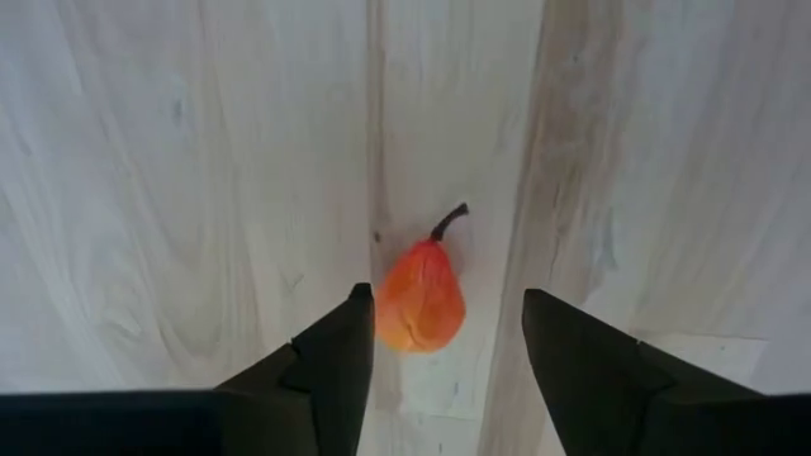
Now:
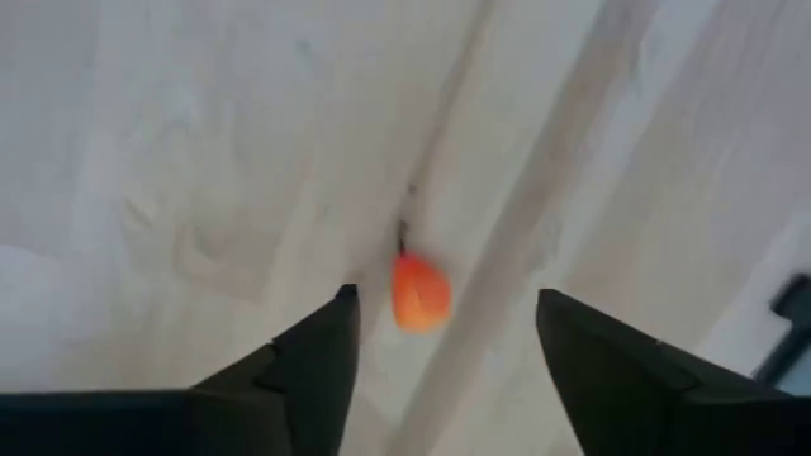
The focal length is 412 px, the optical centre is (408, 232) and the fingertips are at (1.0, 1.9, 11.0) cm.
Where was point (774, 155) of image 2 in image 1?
out of view
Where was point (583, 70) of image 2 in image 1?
out of view
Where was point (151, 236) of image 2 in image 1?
[147, 350]
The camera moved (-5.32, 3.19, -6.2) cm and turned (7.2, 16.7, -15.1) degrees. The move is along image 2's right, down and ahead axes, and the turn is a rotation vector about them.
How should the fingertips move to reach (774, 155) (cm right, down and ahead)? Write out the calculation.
Match in image 1: out of view, so can't triangulate
Depth by eye: about 19.5 cm
Right of the camera: about 17.6 cm
Down from the camera: about -3.7 cm
From the fingertips = (right, down, depth) - fingertips = (17.6, -3.7, 19.5) - (1.0, 1.9, 11.0) = (16.6, -5.6, 8.5) cm
Would the fingertips close on that exact spot? no
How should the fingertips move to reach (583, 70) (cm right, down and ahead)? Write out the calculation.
Match in image 1: out of view, so can't triangulate
Depth by eye: about 17.8 cm
Right of the camera = (x - centre x) * depth / focal length = (583 - 408) * 17.8 / 412 = 7.6 cm
Down from the camera = (y - centre y) * depth / focal length = (70 - 232) * 17.8 / 412 = -7.0 cm
From the fingertips = (right, down, depth) - fingertips = (7.6, -7.0, 17.8) - (1.0, 1.9, 11.0) = (6.6, -8.9, 6.8) cm
Would the fingertips close on that exact spot? no
